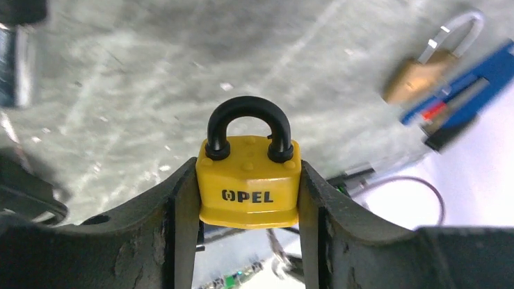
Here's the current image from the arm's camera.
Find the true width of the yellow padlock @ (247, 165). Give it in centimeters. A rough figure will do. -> 4
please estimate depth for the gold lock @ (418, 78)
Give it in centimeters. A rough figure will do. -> 29
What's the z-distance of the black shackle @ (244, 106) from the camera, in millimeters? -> 111
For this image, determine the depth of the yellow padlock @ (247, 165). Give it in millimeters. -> 122
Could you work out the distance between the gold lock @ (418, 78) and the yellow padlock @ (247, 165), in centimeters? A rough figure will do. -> 23
